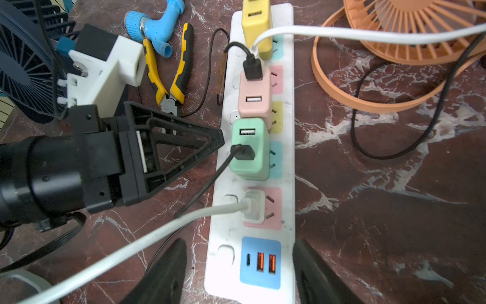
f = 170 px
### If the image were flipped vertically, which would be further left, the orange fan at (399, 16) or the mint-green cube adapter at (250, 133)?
the mint-green cube adapter

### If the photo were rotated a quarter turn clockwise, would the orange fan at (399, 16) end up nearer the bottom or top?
bottom

